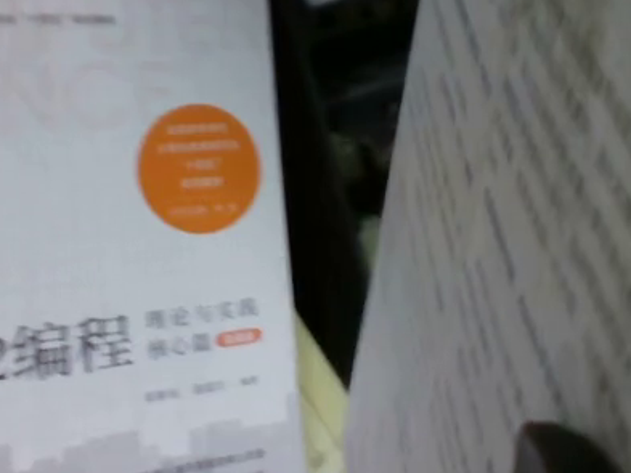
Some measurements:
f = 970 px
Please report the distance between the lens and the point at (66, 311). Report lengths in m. 0.346
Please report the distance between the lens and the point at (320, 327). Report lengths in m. 0.441
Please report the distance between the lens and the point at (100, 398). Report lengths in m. 0.349
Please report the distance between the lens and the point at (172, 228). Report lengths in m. 0.370
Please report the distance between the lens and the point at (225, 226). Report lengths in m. 0.382
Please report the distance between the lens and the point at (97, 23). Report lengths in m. 0.366
